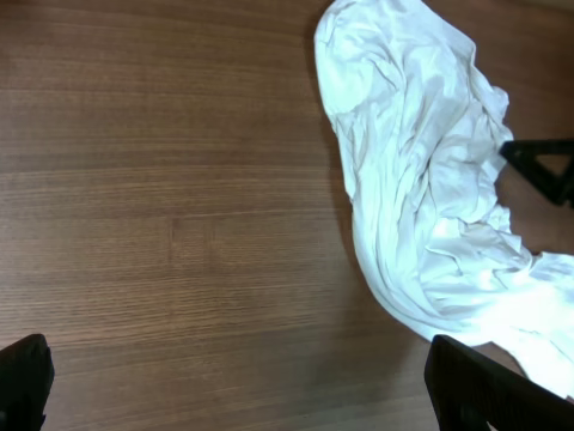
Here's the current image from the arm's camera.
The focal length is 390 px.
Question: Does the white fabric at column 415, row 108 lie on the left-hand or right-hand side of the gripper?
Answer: The answer is right.

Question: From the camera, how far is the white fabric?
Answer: The white fabric sits about 15.9 inches away.

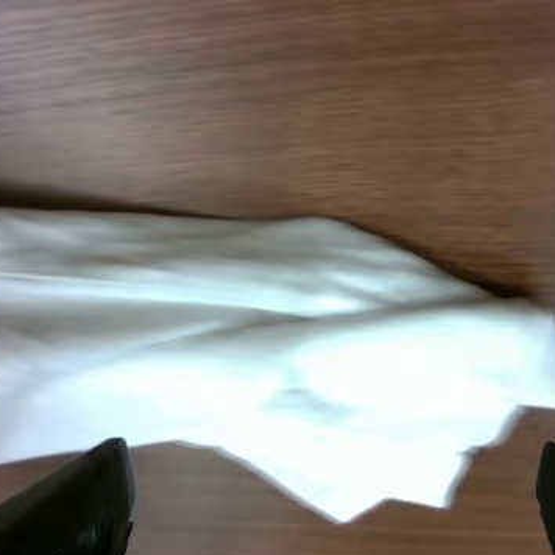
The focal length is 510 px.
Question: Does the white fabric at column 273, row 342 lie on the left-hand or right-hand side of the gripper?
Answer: The answer is left.

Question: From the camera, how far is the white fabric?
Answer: The white fabric sits about 8.2 inches away.

